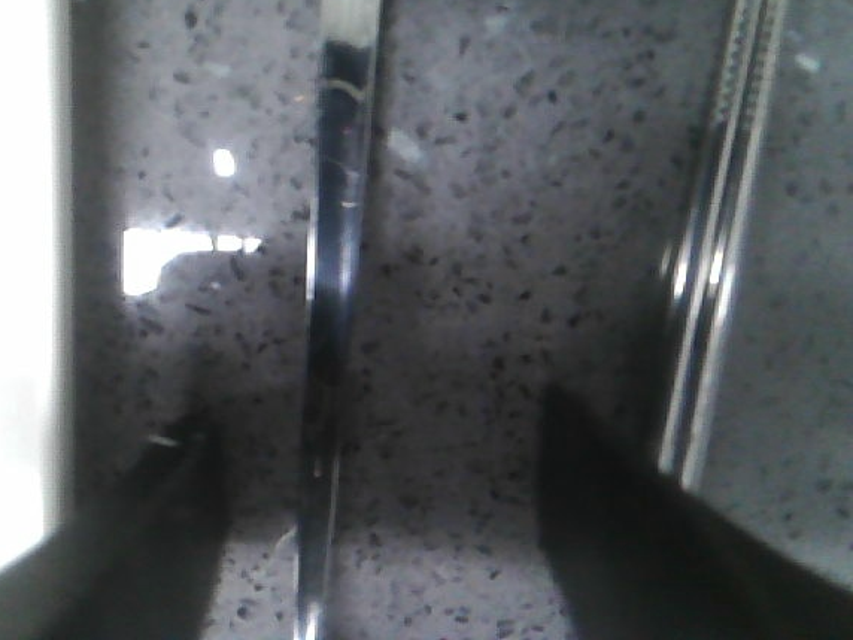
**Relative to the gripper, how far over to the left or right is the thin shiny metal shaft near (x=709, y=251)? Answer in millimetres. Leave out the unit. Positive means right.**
52

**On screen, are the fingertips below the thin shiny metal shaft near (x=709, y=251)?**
yes

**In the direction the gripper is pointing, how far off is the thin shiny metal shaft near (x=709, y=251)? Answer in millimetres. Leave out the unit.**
16

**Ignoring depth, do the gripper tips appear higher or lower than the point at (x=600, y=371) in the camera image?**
lower

